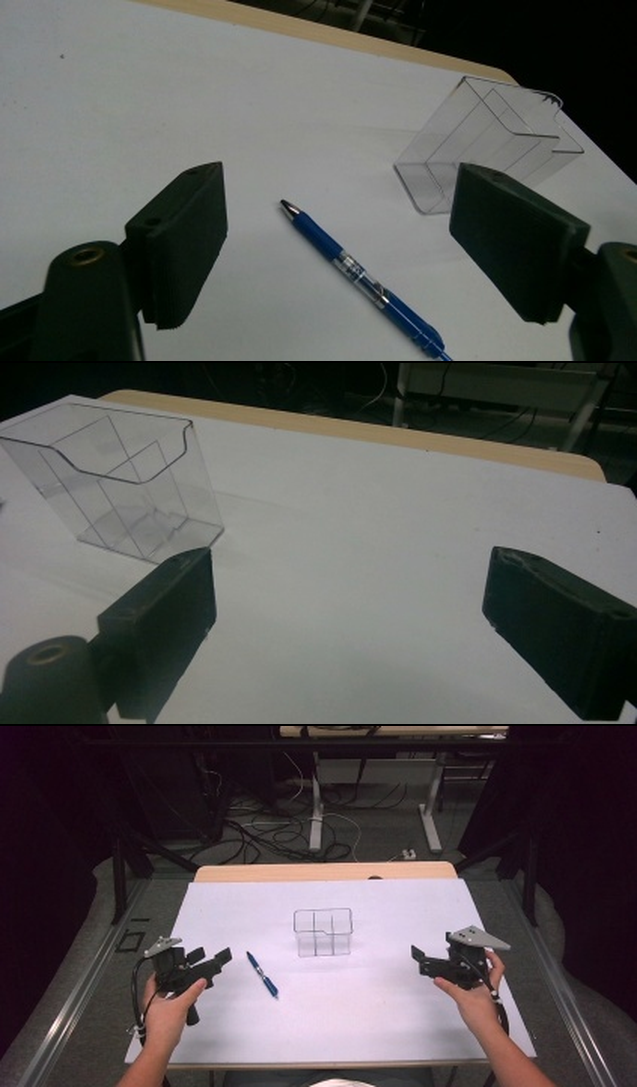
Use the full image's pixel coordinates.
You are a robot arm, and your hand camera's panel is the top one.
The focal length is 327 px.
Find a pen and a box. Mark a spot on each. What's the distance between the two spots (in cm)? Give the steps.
Pen: pixel (361, 276), depth ≈ 21.2 cm
Box: pixel (487, 142), depth ≈ 23.2 cm
Offset in the image plane ≈ 12.9 cm
Depth offset = 23.2 - 21.2 = 2.0 cm
Distance = √(offset in the image plane² + depth offset²) = √(12.9² + 2.0²) = 13.1 cm
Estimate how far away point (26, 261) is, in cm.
15.9
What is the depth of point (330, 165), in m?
0.279
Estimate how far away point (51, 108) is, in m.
0.215
